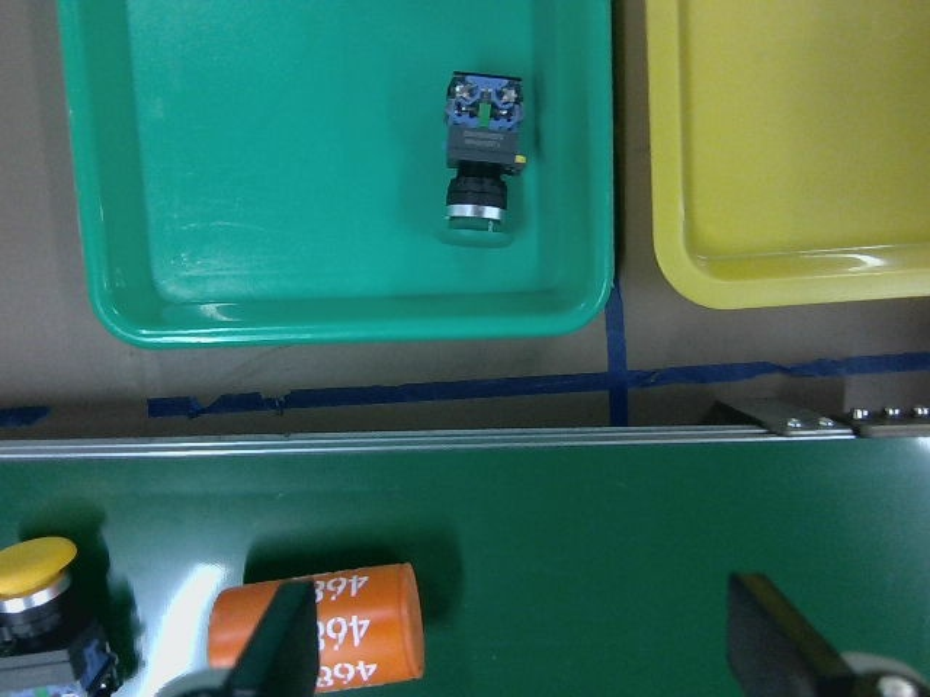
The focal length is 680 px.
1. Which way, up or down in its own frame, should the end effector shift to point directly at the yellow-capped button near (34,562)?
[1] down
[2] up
1
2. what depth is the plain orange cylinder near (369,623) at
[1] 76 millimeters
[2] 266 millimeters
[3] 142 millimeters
2
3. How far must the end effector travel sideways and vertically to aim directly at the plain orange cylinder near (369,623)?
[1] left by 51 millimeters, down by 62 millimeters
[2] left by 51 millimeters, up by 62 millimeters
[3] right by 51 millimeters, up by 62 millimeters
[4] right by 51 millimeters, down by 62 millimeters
1
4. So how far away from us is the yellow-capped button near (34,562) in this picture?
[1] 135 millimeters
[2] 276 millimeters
2
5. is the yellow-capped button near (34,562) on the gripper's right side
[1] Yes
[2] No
2
